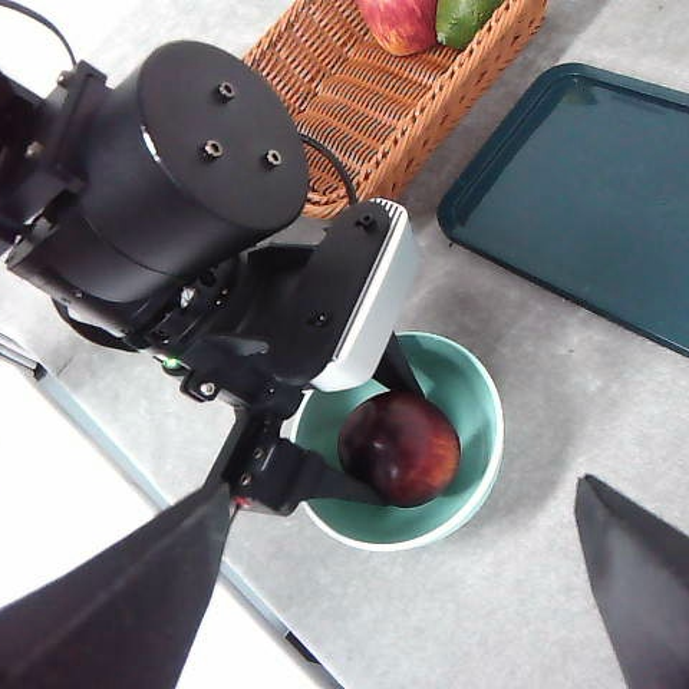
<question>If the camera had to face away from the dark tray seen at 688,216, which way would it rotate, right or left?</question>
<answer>Left</answer>
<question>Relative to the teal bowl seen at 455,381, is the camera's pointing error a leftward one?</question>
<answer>Yes</answer>
